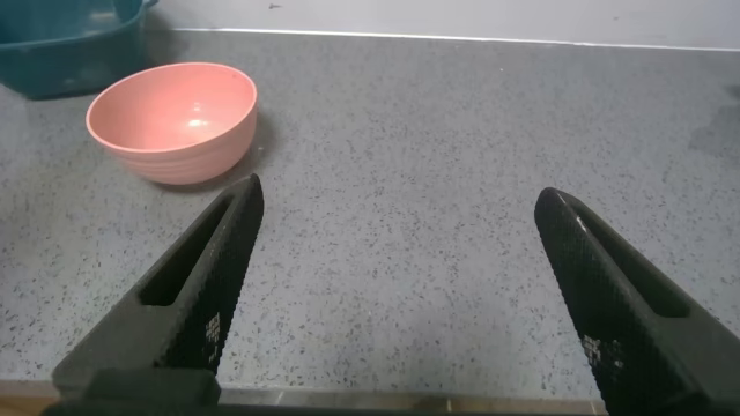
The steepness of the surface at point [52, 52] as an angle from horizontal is 73 degrees.
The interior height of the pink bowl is 0.060m.
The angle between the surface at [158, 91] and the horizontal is 76 degrees.
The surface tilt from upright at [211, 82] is 21 degrees.
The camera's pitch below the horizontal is 47 degrees.
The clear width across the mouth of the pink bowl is 0.134m.
